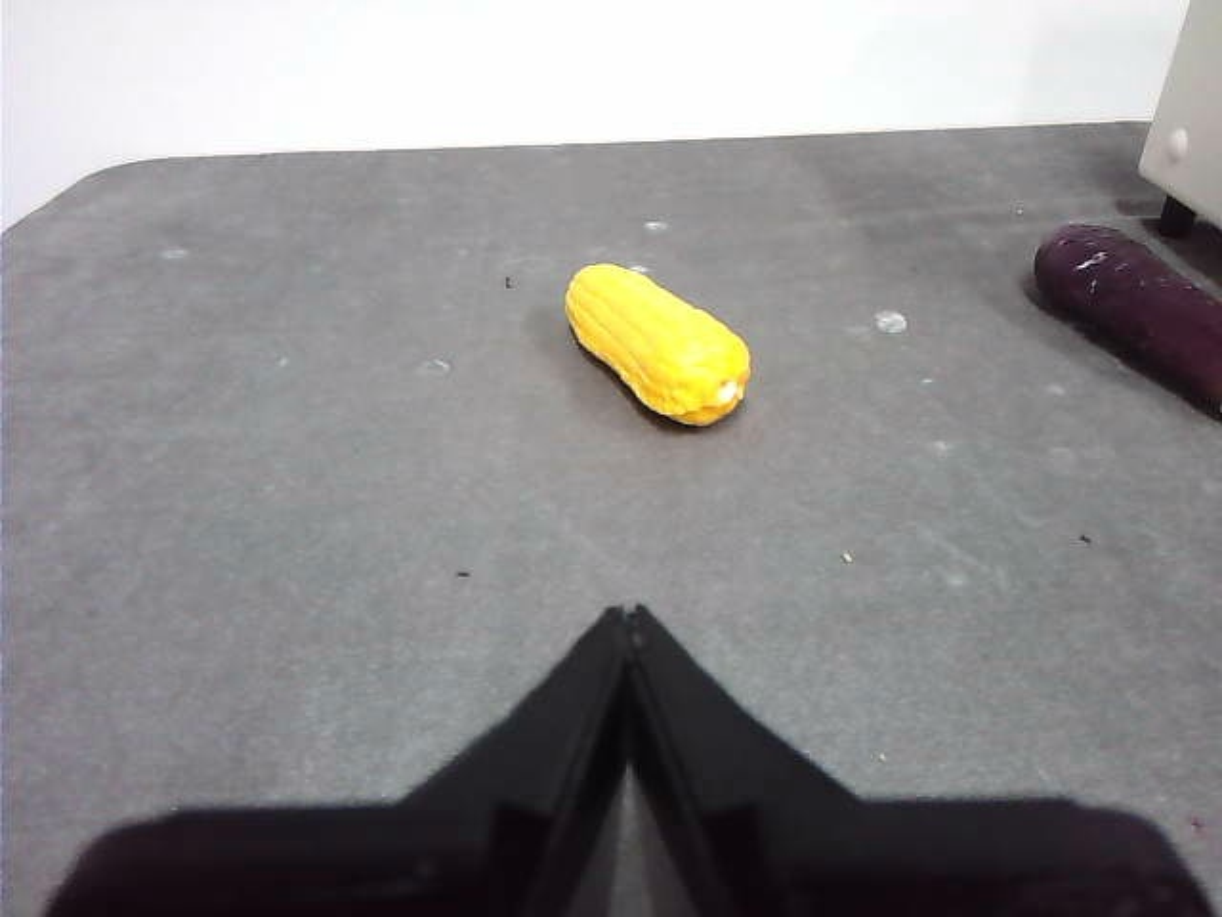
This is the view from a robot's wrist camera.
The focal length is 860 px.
> How much jaw opening does the yellow corn cob require, in inches?
1.8in.
> Compute the depth of the yellow corn cob in camera coordinates. (in inches)
14.1in.
